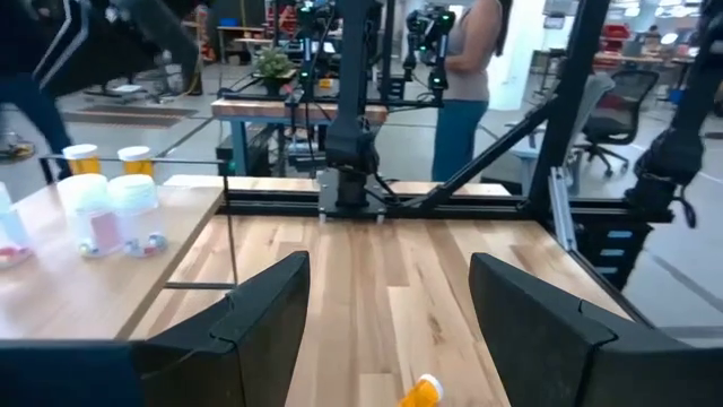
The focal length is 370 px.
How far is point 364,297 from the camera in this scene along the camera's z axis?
491mm

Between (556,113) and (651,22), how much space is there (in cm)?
515.9

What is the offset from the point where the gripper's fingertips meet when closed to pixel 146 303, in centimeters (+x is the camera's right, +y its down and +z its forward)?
(-16.7, 5.1, 15.3)

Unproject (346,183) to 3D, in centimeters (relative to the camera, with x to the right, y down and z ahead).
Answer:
(-3.2, -4.2, 67.3)

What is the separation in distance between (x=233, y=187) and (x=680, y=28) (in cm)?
564.0

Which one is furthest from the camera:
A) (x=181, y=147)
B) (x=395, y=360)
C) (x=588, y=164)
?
(x=588, y=164)

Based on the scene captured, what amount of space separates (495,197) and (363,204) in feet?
0.915

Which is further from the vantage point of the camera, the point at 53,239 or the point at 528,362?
the point at 53,239

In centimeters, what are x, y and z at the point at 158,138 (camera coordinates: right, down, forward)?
(-187.9, -62.2, 333.2)

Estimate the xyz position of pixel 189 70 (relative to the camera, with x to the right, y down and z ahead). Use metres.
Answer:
(-0.156, -0.121, 0.325)

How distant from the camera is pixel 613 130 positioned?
3501mm

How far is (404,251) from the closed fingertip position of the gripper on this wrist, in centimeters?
49.5

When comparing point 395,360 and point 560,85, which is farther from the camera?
point 560,85

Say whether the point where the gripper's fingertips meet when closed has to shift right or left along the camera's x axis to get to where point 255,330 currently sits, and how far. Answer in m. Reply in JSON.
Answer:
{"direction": "left", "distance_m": 0.029}

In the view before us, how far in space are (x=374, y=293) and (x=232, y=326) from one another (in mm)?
450

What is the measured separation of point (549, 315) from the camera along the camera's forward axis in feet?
0.229

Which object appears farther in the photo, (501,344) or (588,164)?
(588,164)

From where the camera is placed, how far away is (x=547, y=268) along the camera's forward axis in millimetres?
573

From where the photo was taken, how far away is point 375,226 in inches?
26.31

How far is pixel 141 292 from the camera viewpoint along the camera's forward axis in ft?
0.870

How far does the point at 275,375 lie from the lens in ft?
0.246

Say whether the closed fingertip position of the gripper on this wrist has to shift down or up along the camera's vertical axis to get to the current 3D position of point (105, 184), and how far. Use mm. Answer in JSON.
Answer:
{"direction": "up", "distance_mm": 36}

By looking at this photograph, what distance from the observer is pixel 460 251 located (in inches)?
23.85

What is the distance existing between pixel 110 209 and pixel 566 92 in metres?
0.654

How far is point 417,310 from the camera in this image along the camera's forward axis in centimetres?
47.3

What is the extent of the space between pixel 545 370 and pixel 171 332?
70 millimetres

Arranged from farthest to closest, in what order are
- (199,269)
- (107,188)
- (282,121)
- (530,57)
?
(530,57) → (282,121) → (199,269) → (107,188)
